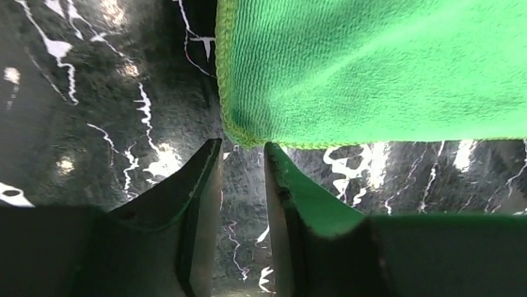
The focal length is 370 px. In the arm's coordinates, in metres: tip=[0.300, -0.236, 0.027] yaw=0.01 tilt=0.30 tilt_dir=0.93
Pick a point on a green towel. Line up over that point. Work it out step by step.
Green towel: at (383, 4)
Going straight down, the gripper lands at: (241, 141)
Offset right in the image ~ 0.050 m
Offset up in the image ~ 0.057 m
Image right, in the arm's axes = (cos(yaw), sin(yaw)) = (cos(0.01), sin(0.01)) = (1.000, 0.010)
Image up, in the arm's axes = (-sin(yaw), cos(yaw)) = (-0.010, 1.000)
Move = offset right * image right + offset up * image up = 0.050 * (1.000, 0.010) + 0.057 * (-0.010, 1.000) = (0.049, 0.058) m
Goal = tip + move = (0.300, -0.236) + (0.049, 0.058) = (0.349, -0.178) m
Distance to move = sqrt(0.049**2 + 0.058**2) = 0.076 m
Lined up to begin with (within 0.02 m)? 0.076 >= 0.02, so no
